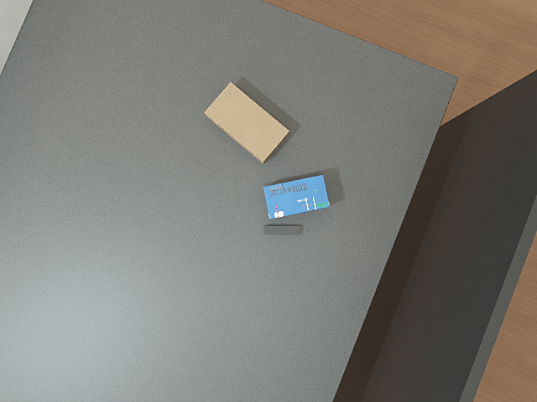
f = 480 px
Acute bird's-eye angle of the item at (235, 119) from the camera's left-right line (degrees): 40
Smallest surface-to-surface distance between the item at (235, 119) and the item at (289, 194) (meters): 0.05
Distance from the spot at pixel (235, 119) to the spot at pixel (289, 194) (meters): 0.21
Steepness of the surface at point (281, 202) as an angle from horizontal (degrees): 0
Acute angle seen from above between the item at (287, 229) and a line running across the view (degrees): 0
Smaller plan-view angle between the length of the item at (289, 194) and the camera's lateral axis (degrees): 12
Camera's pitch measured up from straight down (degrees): 3
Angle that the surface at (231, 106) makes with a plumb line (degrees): 90
